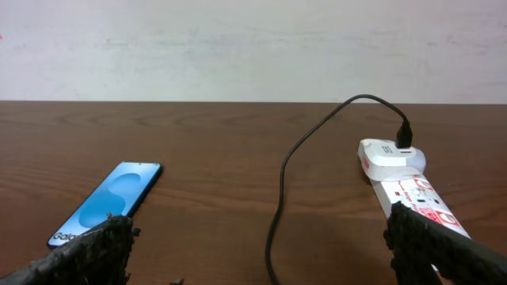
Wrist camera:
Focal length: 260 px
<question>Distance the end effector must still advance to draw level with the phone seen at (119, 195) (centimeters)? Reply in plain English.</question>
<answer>21.1 cm or so.</answer>
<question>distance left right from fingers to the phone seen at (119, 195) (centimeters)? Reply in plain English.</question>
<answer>For the phone seen at (119, 195): 18.0 cm to the left.</answer>
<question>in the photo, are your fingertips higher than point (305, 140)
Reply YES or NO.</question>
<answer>NO.</answer>
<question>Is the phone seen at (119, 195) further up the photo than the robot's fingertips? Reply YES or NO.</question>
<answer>YES.</answer>
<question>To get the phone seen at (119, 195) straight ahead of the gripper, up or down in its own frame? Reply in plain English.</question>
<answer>In gripper coordinates, the vertical direction toward the phone seen at (119, 195) is down.</answer>
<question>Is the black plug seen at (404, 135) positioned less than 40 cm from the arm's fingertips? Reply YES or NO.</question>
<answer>YES.</answer>
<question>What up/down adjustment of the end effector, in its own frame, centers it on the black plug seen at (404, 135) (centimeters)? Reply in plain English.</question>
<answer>The gripper's vertical error to the black plug seen at (404, 135), expressed in its own frame, is 5.7 cm down.</answer>
